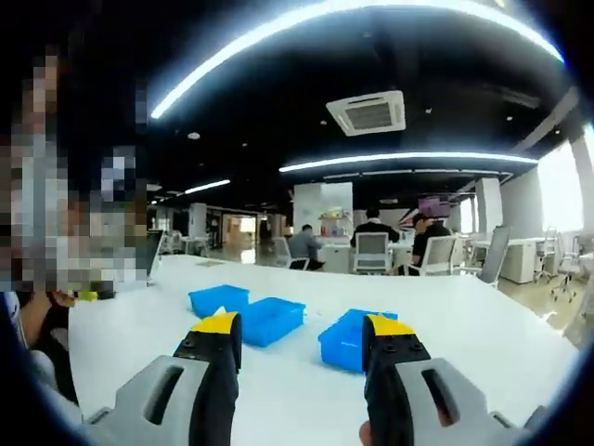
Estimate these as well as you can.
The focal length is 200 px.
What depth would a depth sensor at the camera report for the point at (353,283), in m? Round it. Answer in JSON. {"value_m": 0.9}
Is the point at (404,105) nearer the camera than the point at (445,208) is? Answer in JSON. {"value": true}
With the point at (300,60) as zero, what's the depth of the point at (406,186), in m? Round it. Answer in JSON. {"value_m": 3.1}
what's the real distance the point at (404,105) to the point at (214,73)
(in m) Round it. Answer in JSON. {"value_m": 2.3}
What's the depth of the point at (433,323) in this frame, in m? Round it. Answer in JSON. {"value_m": 0.4}
